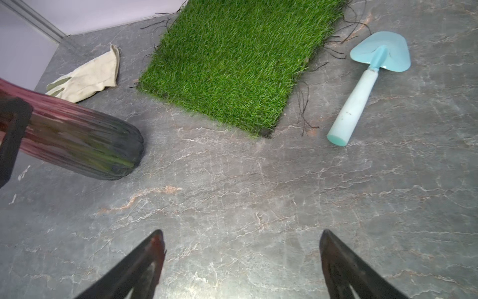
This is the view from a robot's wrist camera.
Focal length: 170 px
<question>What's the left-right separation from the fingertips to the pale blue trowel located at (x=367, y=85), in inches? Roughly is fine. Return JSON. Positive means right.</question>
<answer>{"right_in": 7}</answer>
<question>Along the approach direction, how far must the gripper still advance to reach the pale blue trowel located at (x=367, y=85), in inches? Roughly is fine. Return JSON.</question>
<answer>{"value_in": 7}</answer>
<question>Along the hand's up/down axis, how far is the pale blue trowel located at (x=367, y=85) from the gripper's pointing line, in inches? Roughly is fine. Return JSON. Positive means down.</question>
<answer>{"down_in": -2}</answer>
